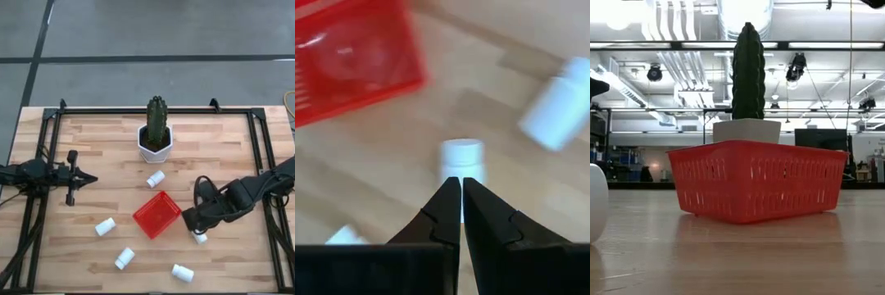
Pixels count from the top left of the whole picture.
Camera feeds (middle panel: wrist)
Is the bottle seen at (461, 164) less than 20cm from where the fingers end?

yes

